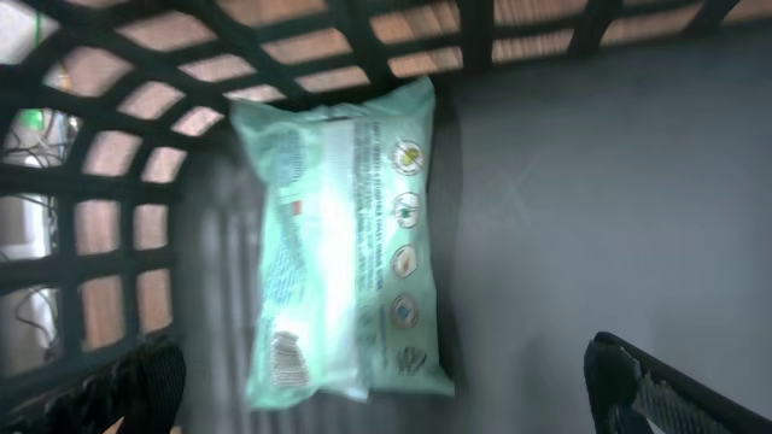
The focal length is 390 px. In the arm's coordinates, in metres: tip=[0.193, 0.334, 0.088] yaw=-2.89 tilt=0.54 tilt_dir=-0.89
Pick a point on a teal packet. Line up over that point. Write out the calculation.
Teal packet: at (339, 156)
Where the gripper would land: (416, 315)
Gap right in the picture ≈ -0.027 m
Gap up in the picture ≈ 0.057 m
Picture right, in the arm's axes = (cos(yaw), sin(yaw)) = (cos(-2.89), sin(-2.89)) = (-0.969, -0.249)
Picture up, in the arm's axes = (-sin(yaw), cos(yaw)) = (0.249, -0.969)
Move = gap right × picture right + gap up × picture up = -0.027 × (-0.969, -0.249) + 0.057 × (0.249, -0.969) = (0.040, -0.049) m
Target = tip + move = (0.193, 0.334) + (0.040, -0.049) = (0.233, 0.285) m
Length of the move = √(0.040² + (-0.049)²) = 0.063 m
Lined up to begin with (within 0.02 m)? 0.063 ≥ 0.02, so no
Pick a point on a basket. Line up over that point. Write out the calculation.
Basket: at (489, 37)
Where the gripper would land: (416, 315)
Gap right in the picture ≈ 0.025 m
Gap up in the picture ≈ 0.094 m
Picture right, in the arm's axes = (cos(yaw), sin(yaw)) = (cos(-2.89), sin(-2.89)) = (-0.969, -0.249)
Picture up, in the arm's axes = (-sin(yaw), cos(yaw)) = (0.249, -0.969)
Move = gap right × picture right + gap up × picture up = 0.025 × (-0.969, -0.249) + 0.094 × (0.249, -0.969) = (-0.001, -0.097) m
Target = tip + move = (0.193, 0.334) + (-0.001, -0.097) = (0.192, 0.237) m
Length of the move = √((-0.001)² + (-0.097)²) = 0.097 m
Lined up to begin with (within 0.02 m)? 0.097 ≥ 0.02, so no
